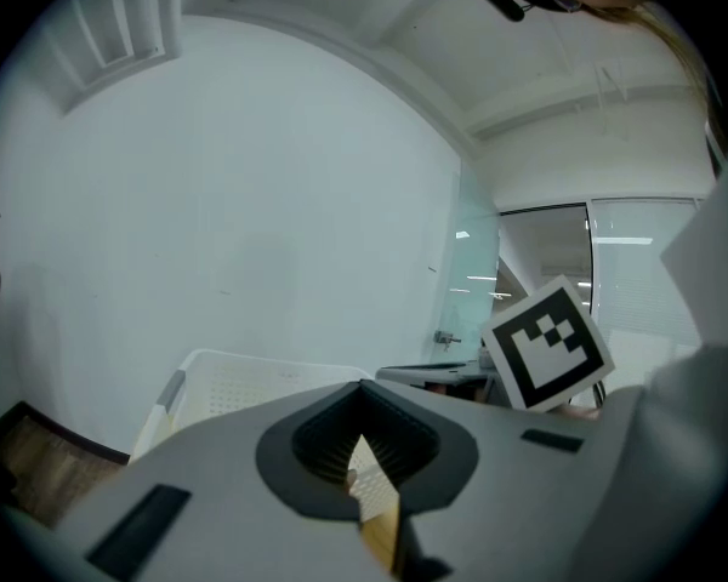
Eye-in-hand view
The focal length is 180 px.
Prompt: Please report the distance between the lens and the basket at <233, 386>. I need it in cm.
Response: 28.1 centimeters from the camera.

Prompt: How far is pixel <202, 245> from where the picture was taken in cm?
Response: Roughly 49.0 centimeters from the viewpoint.

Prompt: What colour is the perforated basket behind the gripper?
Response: White

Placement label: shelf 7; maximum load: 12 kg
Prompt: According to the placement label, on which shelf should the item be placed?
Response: Shelf 7

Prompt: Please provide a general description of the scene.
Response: The photo is a wide-angle indoor view from a gripper-mounted camera, with a plain white wall occupying much of the background. A perforated basket stands beyond the grey and black gripper, and a square black-and-white marker is visible to the right. Glass panels and a doorway appear further back, and part of a wooden floor is visible at the lower left.

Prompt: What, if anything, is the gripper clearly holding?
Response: Nothing is clearly being held

